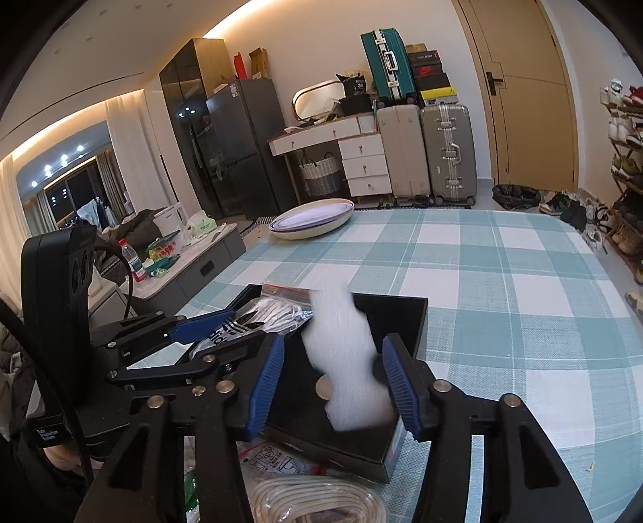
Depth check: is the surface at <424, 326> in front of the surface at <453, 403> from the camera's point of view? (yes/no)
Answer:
No
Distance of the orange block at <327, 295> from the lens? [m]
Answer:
I don't see any orange block in this image.
